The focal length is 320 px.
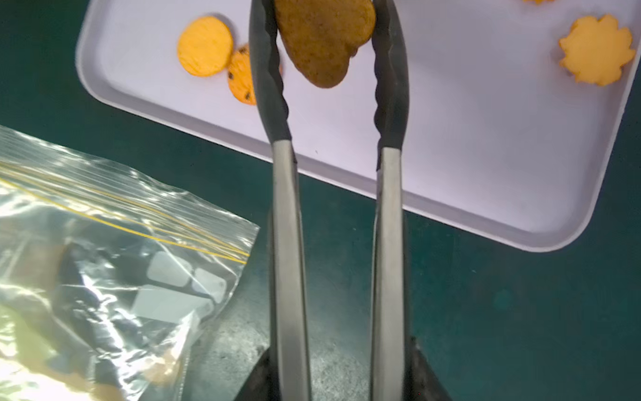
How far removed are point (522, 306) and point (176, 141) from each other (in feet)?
0.892

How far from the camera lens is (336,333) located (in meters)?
0.230

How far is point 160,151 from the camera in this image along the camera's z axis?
250mm

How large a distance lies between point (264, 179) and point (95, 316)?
147 mm

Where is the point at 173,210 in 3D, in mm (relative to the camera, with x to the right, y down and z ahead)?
(-107, 6, 240)

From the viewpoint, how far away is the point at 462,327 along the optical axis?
0.709 feet

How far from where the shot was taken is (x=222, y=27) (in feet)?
0.767

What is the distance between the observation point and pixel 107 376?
23.4 cm

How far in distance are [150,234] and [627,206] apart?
330 millimetres

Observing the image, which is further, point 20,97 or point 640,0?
point 20,97

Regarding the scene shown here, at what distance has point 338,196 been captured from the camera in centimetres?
22.9

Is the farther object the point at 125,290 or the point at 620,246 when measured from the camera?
the point at 125,290

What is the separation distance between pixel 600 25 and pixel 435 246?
0.170 metres

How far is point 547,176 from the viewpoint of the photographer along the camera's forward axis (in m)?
0.205

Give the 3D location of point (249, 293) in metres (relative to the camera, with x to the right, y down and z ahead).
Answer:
(-0.051, 0.064, 0.239)

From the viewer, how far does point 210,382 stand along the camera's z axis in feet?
0.801

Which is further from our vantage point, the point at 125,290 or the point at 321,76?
the point at 125,290
